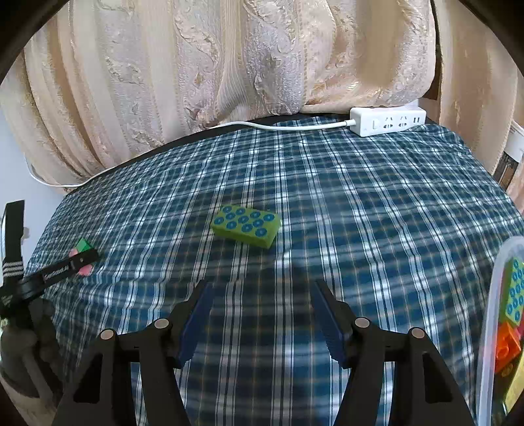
Jaw opening for the green studded brick at (247, 225)? Report lengths in metres. Number only.
0.034
Next: the white power strip at (388, 121) or the green studded brick at (247, 225), which is closer to the camera?
green studded brick
